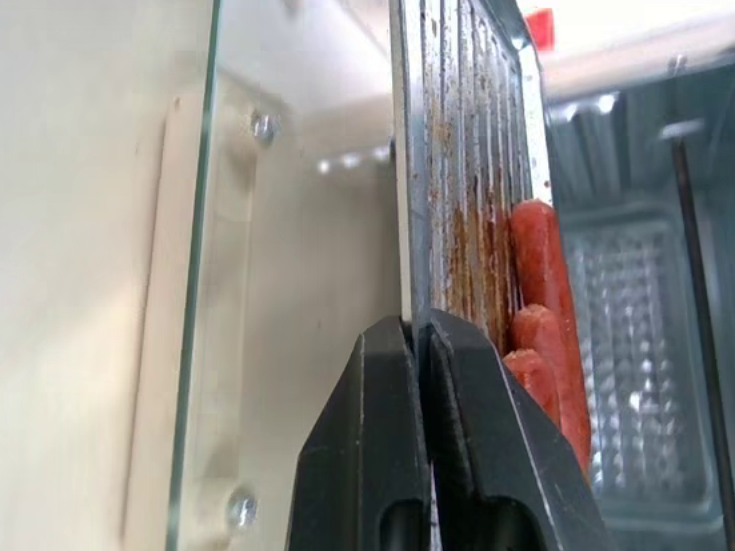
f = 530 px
| the surface at x=90, y=448 z distance from camera | 141 mm |
| the surface at x=19, y=355 camera depth | 130 mm |
| the surface at x=478, y=270 distance from lens | 145 mm |
| the surface at x=22, y=510 depth from viewpoint | 124 mm |
| range the surface at x=496, y=290 to the surface at x=502, y=456 | 99 mm |
| true distance the surface at x=398, y=88 to the surface at x=22, y=510 | 128 mm |
